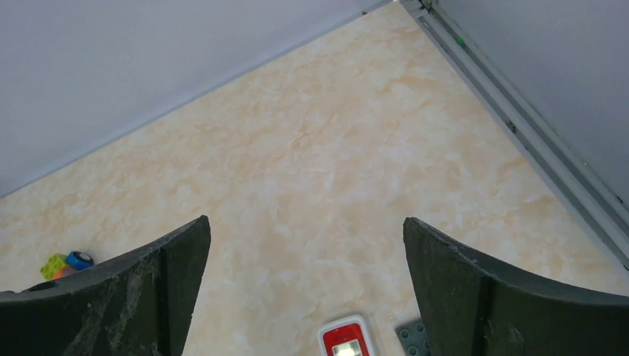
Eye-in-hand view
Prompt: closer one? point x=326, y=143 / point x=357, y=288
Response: Point x=357, y=288.

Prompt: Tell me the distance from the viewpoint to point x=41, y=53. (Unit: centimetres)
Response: 43.8 centimeters.

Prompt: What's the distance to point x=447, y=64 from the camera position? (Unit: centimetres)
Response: 44.5 centimeters.

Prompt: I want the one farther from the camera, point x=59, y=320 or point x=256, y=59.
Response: Point x=256, y=59.

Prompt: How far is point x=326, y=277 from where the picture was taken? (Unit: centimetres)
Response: 37.3 centimeters.

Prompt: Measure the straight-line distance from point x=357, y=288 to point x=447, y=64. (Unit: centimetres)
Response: 32.5 centimeters.

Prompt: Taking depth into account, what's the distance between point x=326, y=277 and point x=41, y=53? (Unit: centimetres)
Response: 49.2 centimeters.

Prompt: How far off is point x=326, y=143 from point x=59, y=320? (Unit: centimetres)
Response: 40.1 centimeters.

